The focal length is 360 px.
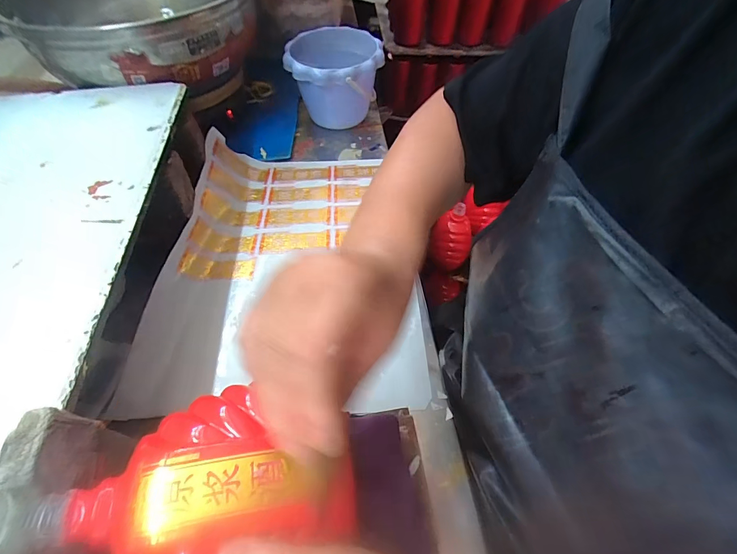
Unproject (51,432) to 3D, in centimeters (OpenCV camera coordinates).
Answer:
(-17.9, 8.8, 20.2)

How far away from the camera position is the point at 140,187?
1.133ft

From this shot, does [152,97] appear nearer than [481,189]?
No

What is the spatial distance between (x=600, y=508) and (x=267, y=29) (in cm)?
90.1

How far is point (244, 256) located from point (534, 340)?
362mm

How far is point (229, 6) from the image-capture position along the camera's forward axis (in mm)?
450

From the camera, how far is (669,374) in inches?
6.59

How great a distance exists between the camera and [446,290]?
0.95m

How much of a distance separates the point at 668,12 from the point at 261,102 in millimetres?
640

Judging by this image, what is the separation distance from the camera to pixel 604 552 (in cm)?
18.7

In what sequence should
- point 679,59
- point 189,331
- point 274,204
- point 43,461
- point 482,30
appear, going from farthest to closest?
point 482,30 → point 274,204 → point 189,331 → point 43,461 → point 679,59

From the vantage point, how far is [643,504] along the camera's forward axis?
0.17 m

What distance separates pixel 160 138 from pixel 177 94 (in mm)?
78

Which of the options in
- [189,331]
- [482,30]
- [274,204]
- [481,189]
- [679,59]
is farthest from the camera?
[482,30]

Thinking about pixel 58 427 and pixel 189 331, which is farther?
pixel 189 331

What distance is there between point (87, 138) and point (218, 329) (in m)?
0.25

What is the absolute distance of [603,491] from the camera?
186mm

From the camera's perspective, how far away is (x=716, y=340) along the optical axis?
154 mm

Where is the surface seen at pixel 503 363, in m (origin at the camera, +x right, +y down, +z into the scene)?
(0.090, 0.058, 0.238)

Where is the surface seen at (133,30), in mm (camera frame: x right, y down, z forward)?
(-267, -279, 405)

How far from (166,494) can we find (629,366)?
0.795 feet

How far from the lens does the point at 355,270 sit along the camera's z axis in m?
0.17

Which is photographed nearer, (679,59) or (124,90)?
(679,59)
